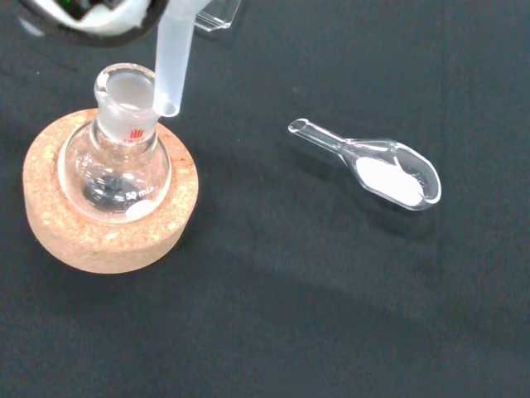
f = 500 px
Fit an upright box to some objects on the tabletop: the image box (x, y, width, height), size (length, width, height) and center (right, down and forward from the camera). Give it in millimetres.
clear glass container: [58, 63, 113, 160], [47, 35, 93], [-64, -13, 222] mm
glass weighing funnel: [288, 119, 153, 92], [104, 29, 27], [64, -25, 323] mm

